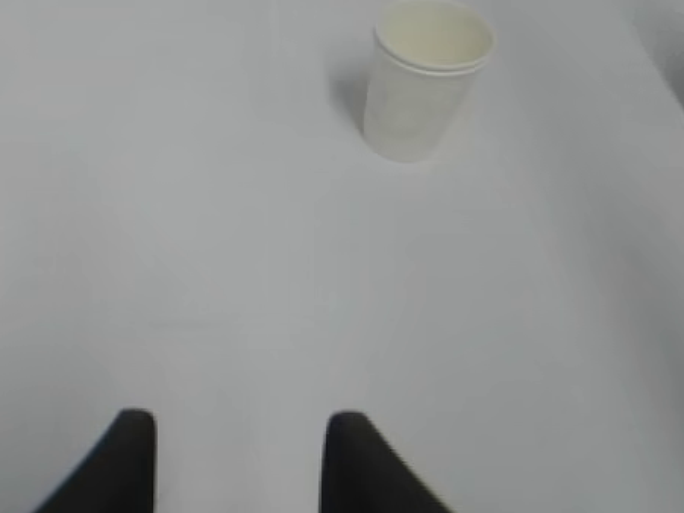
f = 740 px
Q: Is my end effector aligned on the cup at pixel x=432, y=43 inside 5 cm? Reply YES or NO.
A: NO
